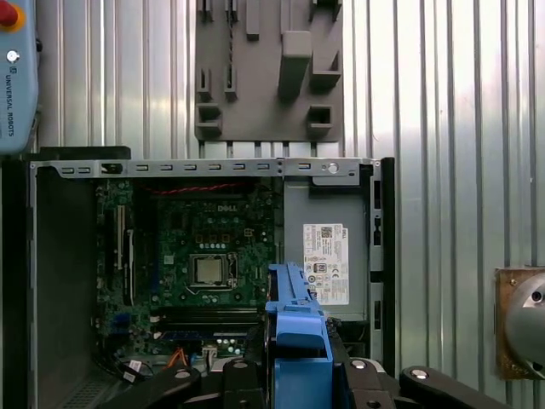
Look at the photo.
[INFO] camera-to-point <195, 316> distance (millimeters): 452
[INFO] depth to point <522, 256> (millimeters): 481
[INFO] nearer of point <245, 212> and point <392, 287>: point <392, 287>
